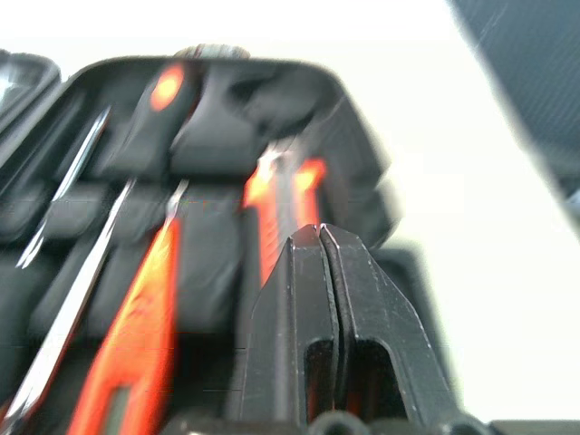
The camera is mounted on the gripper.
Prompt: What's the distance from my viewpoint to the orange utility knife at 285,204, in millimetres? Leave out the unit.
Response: 133

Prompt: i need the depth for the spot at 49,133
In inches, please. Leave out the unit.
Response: 6.1

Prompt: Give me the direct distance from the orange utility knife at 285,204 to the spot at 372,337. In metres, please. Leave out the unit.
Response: 0.081

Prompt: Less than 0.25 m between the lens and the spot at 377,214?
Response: yes

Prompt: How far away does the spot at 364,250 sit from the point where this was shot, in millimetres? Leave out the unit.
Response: 74

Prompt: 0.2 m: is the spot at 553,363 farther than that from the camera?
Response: no

